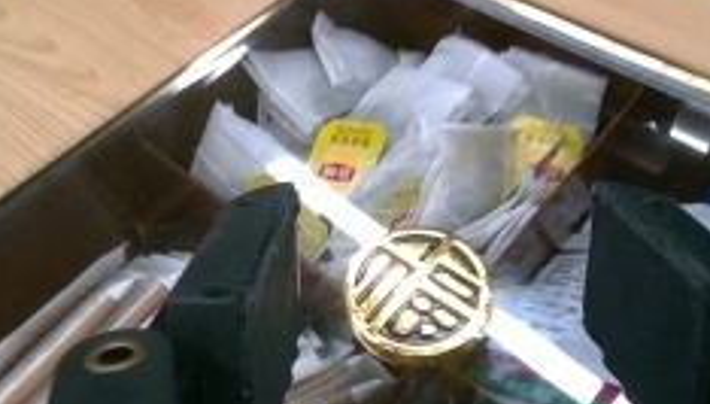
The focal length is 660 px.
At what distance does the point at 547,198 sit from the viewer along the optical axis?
0.20m

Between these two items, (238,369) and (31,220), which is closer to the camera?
(238,369)

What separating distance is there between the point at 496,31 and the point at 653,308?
7.08 inches

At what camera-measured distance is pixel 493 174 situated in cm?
21.1

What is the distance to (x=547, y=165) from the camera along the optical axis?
20.5cm

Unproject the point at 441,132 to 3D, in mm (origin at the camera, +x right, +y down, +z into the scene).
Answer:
(28, -22, 208)

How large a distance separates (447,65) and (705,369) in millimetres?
185

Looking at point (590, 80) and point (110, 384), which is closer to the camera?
point (110, 384)

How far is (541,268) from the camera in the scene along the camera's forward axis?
0.22 m

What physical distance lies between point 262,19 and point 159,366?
199mm

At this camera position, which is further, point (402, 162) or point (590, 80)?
point (590, 80)

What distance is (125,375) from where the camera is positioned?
0.217ft

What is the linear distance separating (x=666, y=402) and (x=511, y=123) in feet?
0.52

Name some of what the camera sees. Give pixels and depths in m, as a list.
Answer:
- tea bag (459,174): 0.209 m
- gold knob (420,293): 0.146 m

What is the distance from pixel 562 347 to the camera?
0.604 ft

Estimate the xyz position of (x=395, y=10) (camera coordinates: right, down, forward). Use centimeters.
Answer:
(1.7, -7.8, 26.5)

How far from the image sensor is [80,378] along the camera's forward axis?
6.6 cm

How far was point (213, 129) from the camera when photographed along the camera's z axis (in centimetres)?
23.3
